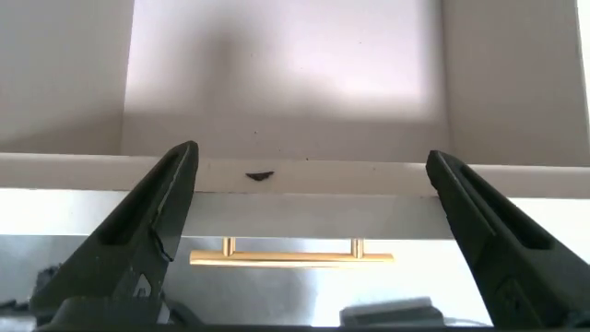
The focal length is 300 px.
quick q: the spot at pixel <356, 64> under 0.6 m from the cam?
yes
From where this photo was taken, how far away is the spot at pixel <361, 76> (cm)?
31.9 cm, roughly.
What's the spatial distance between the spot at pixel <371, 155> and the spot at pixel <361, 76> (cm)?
Around 9.1 cm.
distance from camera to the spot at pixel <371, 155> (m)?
About 0.286 m.
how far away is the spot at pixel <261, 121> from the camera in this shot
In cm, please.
The depth is 30.7 cm.
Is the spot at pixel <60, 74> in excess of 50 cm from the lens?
no
